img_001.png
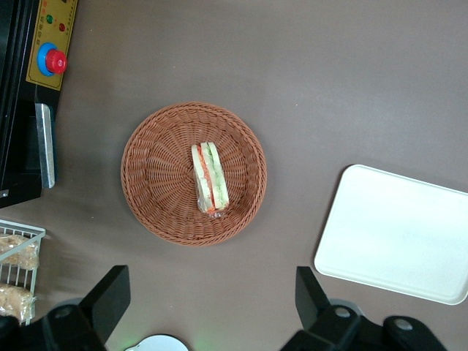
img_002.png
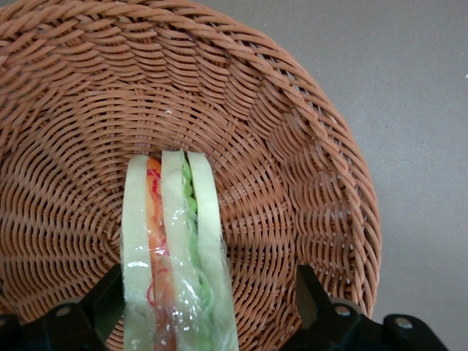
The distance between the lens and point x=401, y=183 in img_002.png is 21.2 centimeters.
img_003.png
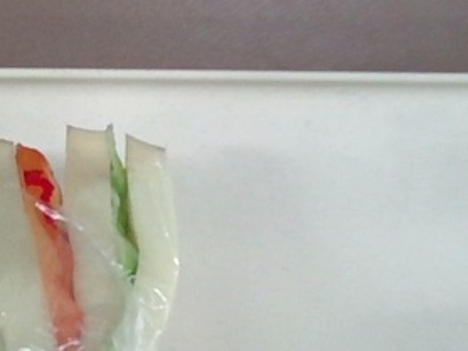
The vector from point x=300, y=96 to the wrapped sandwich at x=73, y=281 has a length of 13.3 centimeters.
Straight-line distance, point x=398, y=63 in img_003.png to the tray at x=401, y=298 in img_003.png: 9.3 centimeters.
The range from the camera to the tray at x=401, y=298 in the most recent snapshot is 27.4 centimeters.
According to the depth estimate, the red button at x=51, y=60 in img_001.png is 49.8 centimeters from the camera.
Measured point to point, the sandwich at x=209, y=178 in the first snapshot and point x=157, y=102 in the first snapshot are 20.4 centimeters apart.
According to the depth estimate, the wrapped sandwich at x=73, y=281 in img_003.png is 15.1 centimeters from the camera.
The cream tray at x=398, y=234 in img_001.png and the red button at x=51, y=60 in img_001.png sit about 79.1 centimeters from each other.
